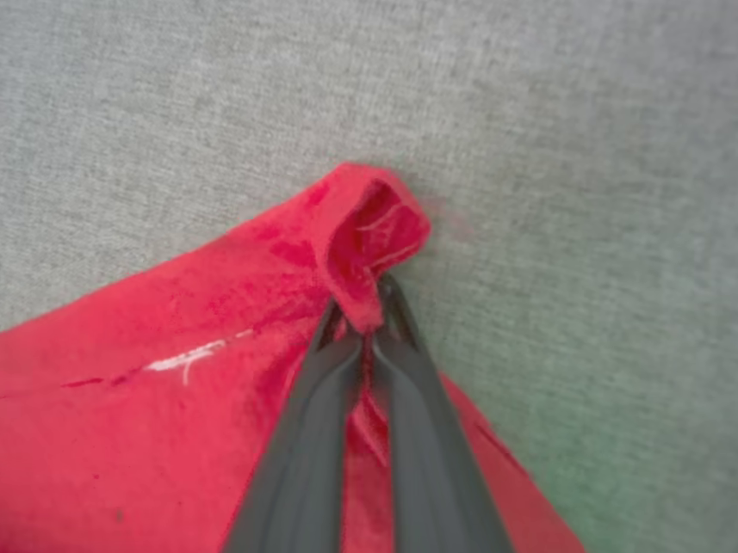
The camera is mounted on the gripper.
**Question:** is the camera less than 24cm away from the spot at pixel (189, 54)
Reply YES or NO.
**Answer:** YES.

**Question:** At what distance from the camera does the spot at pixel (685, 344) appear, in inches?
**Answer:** 3.5in.

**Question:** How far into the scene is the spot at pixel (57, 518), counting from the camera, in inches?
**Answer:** 4.5in.

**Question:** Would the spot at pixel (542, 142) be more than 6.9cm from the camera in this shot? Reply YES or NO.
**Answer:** YES.

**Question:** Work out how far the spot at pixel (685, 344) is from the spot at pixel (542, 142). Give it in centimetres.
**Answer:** 5.2cm.

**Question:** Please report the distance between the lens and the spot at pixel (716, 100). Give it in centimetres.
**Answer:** 8.6cm.

